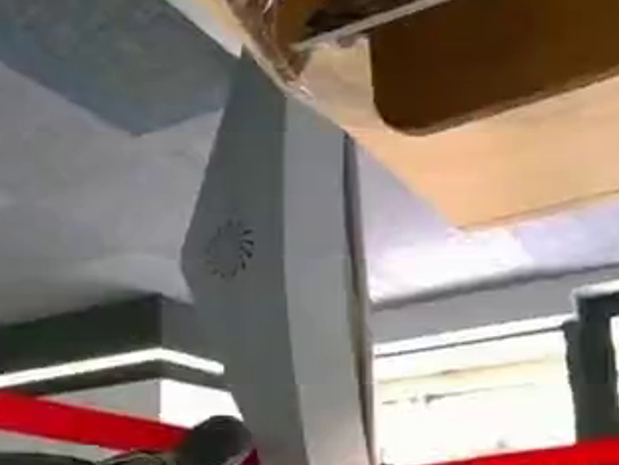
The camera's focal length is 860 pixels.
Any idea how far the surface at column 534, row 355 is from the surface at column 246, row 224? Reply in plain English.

8.2 feet

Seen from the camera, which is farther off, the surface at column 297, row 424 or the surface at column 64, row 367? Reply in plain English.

The more distant is the surface at column 64, row 367.

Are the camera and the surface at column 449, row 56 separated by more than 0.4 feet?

Yes

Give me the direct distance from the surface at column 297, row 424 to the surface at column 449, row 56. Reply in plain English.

Just about 3.6 feet.

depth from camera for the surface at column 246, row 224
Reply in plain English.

About 4.4 feet from the camera.

